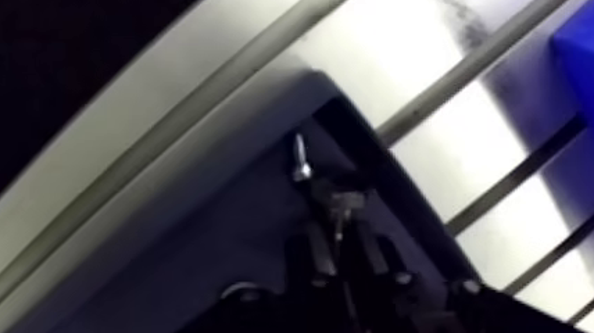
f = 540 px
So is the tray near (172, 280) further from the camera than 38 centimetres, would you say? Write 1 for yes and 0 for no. 0
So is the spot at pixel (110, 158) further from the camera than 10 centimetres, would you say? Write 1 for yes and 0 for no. 1
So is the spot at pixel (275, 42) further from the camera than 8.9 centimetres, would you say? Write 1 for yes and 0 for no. 1
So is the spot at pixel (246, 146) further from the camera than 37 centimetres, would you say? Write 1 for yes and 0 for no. 0
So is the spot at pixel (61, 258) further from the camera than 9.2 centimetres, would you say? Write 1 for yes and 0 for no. 1
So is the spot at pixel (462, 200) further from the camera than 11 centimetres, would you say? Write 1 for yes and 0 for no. 1
